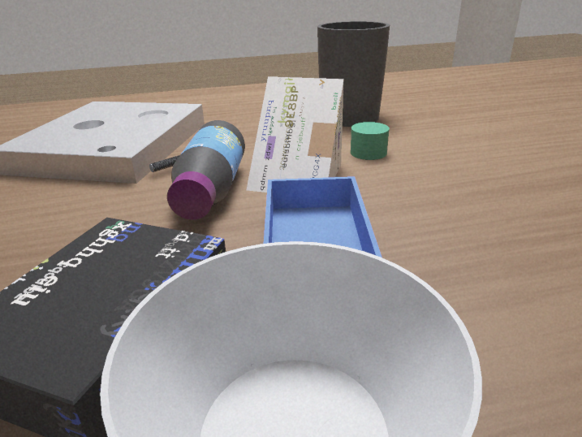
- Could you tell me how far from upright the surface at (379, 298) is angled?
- 21°
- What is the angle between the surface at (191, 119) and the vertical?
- 0°
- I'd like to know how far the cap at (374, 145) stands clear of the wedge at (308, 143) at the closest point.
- 2 cm
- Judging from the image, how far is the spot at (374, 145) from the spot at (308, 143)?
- 7 cm
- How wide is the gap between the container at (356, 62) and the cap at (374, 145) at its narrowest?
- 6 cm
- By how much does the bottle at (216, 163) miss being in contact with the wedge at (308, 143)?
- 1 cm
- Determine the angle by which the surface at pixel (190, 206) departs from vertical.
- 0°
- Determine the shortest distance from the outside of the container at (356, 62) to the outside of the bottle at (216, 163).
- 14 cm
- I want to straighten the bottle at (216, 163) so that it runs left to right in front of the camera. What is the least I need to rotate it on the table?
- 87°
